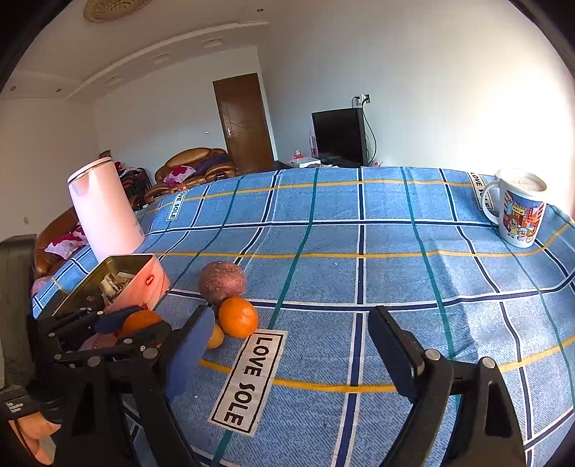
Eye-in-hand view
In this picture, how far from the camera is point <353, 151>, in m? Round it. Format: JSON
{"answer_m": 1.52}
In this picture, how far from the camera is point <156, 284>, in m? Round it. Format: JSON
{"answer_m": 0.24}
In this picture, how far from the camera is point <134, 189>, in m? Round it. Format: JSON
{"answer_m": 3.01}
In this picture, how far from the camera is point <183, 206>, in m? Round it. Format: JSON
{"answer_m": 0.44}
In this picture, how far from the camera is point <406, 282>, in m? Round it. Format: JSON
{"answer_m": 0.20}
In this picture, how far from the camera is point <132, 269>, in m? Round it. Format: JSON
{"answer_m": 0.29}
